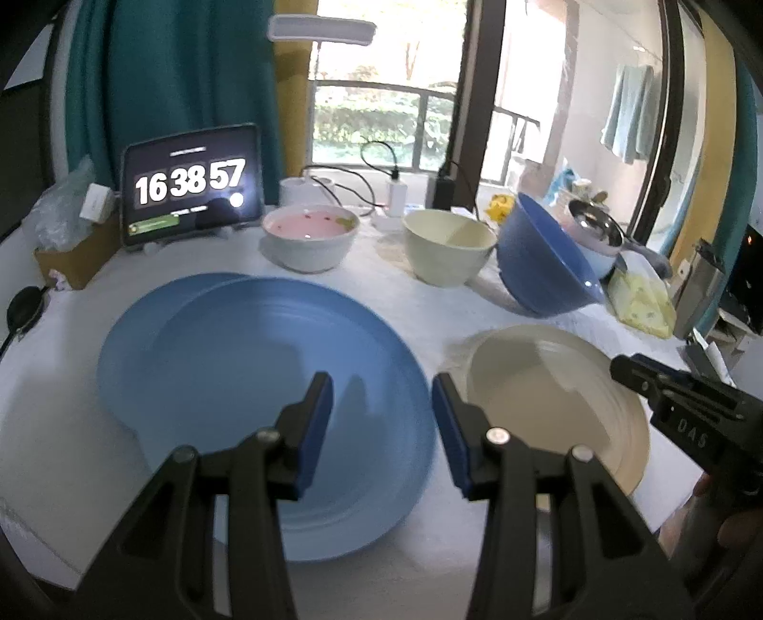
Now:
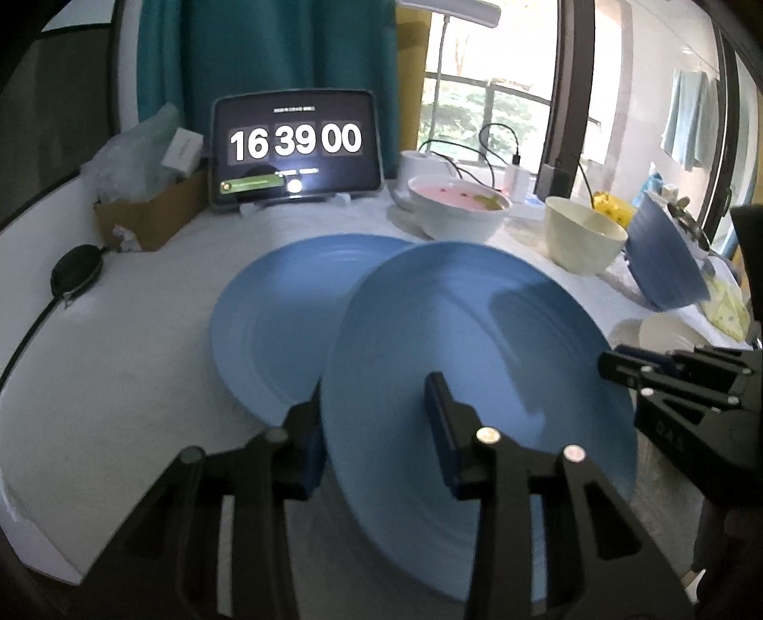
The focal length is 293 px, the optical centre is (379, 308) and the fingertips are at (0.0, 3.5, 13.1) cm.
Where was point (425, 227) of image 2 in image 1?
[278, 256]
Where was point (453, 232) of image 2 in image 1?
[299, 259]
